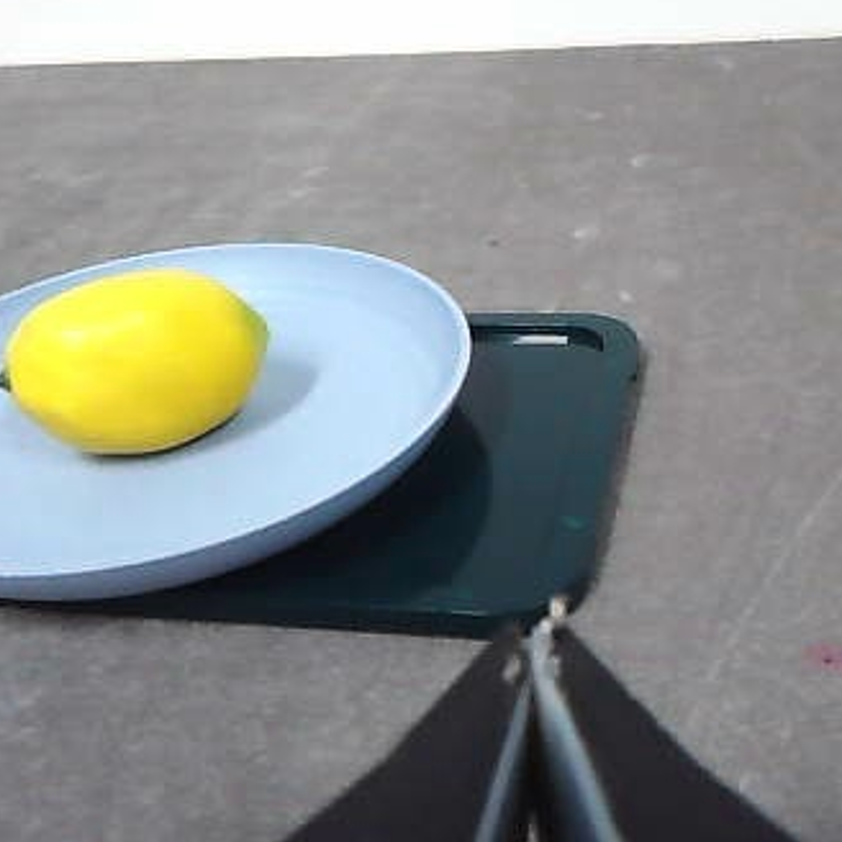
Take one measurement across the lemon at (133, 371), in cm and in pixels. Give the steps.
Actual size ≈ 5.5 cm
Edges: (133, 273), (133, 453)
Size in pixels = 453 - 273 = 180 px
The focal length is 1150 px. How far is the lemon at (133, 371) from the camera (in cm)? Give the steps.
Depth = focal length · actual size / size in pixels = 1150 · 5.5 / 180 = 35.1 cm
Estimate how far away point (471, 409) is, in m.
0.387
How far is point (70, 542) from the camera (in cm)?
33.6
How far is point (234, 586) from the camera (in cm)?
31.6
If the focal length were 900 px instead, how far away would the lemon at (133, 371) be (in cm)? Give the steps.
Depth = focal length · actual size / size in pixels = 900 · 5.5 / 180 = 27.5 cm
